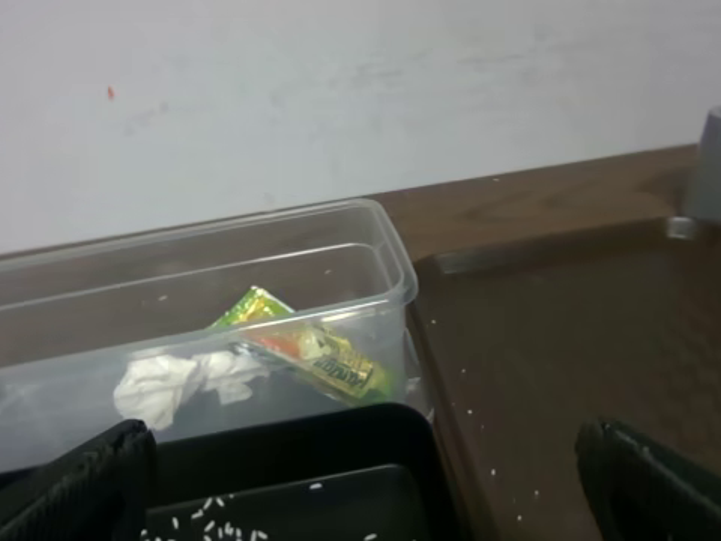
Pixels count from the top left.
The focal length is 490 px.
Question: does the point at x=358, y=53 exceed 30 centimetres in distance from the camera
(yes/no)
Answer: Yes.

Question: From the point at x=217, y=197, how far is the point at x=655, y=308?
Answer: They're about 47.9 centimetres apart.

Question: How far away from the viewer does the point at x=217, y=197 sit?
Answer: The depth is 60.1 centimetres.

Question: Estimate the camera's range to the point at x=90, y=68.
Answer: Approximately 51.9 centimetres.

